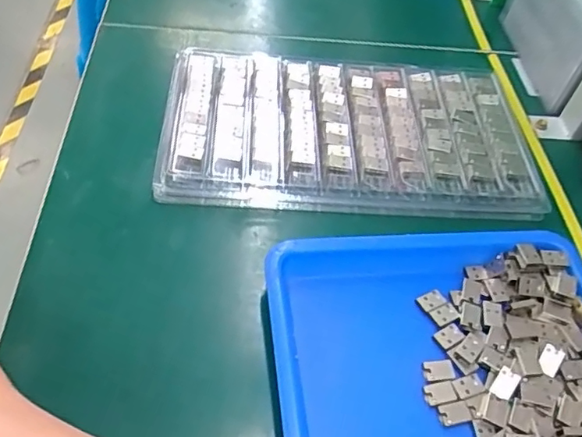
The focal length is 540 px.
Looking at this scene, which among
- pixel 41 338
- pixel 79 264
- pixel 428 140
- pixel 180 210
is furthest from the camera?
pixel 428 140

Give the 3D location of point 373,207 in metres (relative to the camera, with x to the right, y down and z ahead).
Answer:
(0.061, -0.008, 0.407)

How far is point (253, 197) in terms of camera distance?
15.77 inches

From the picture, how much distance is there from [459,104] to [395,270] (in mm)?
187

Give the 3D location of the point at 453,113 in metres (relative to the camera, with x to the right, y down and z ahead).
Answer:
(0.139, -0.090, 0.466)

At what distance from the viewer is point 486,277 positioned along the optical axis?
37.8cm

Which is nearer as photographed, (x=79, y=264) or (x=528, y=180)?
(x=79, y=264)

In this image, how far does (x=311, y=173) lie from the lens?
41.2 cm

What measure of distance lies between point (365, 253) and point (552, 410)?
5.55 inches

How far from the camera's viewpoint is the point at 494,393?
319 mm

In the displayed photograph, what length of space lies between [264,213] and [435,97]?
7.47 inches

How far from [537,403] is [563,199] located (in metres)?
0.185

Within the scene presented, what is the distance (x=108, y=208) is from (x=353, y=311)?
0.615ft

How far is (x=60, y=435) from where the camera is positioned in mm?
218

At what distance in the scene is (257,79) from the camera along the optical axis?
1.526 ft

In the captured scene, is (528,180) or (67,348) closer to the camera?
(67,348)

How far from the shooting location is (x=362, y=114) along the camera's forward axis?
45.4cm

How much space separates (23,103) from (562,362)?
1605mm

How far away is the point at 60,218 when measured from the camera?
377 millimetres

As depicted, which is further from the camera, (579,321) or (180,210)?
(180,210)

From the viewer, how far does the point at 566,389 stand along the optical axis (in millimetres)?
322

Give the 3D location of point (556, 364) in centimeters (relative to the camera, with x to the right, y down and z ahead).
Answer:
(16.1, 8.8, 32.9)

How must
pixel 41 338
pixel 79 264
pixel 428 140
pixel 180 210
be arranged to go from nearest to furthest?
pixel 41 338
pixel 79 264
pixel 180 210
pixel 428 140
